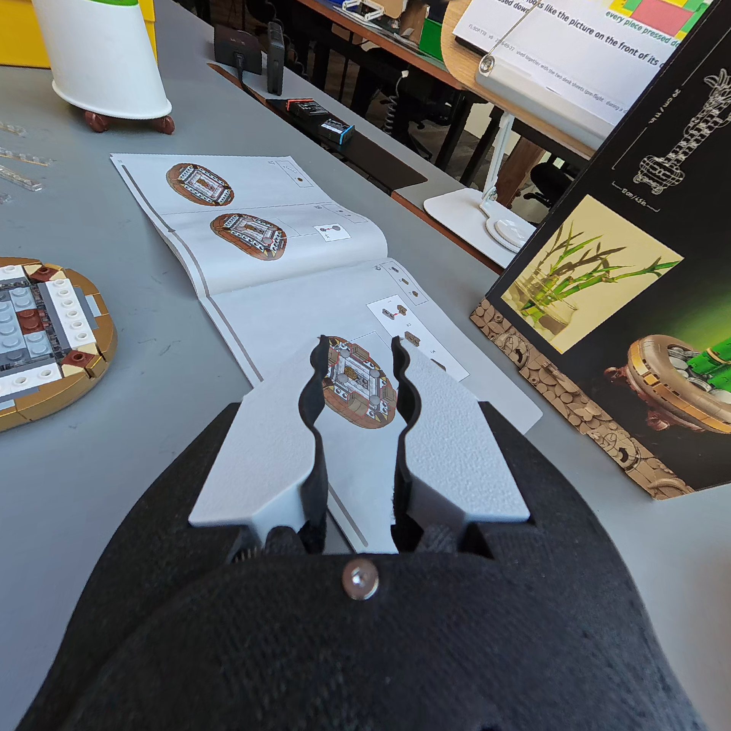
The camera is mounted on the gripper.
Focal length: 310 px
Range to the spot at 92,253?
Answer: 20.2 cm
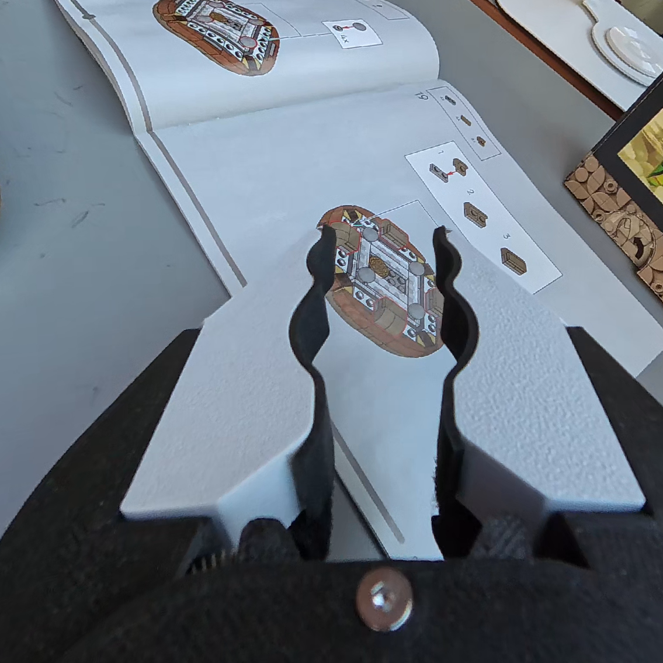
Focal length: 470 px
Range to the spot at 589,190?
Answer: 23.6 cm
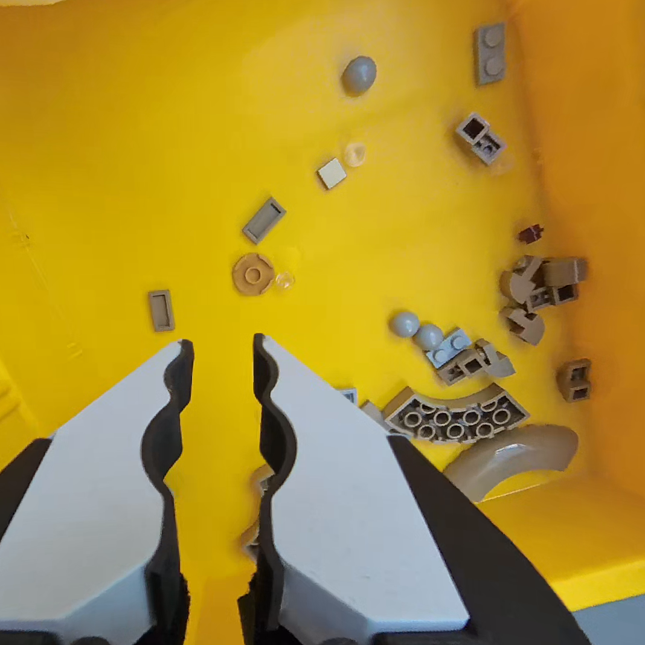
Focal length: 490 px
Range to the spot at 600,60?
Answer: 16.1 cm
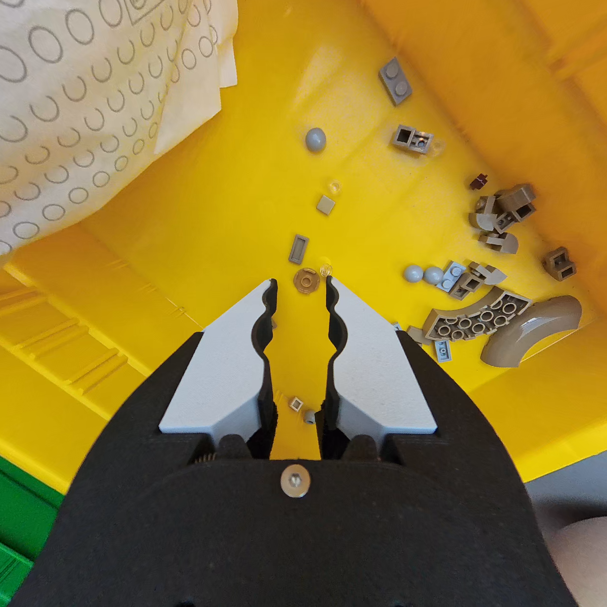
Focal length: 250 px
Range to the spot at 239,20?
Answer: 11.5 cm
